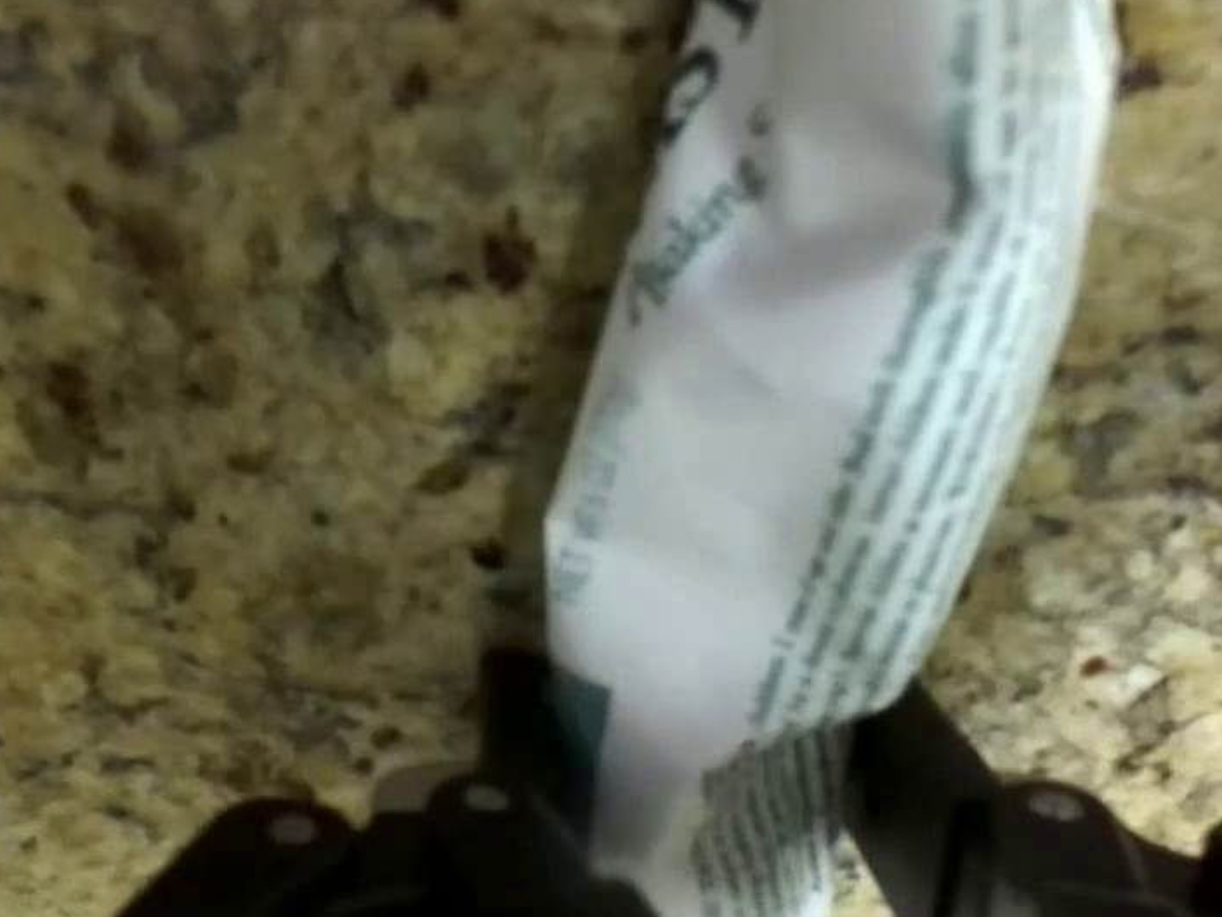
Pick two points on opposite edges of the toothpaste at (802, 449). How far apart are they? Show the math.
Physical size: about 4.3 cm
Edge pixels: (586, 387), (996, 506)
Apparent size = sqrt((996 - 586)^2 + (506 - 387)^2) = 427 px
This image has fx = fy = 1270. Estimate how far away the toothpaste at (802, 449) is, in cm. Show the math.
Distance from the camera = focal length * physical size / apparent size = 1270 * 4.3 / 427 = 12.8 cm
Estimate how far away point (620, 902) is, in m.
0.101
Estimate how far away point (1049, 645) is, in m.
0.171
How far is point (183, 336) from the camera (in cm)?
14.4
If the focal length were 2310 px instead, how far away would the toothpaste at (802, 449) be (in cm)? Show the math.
Distance from the camera = focal length * physical size / apparent size = 2310 * 4.3 / 427 = 23.3 cm
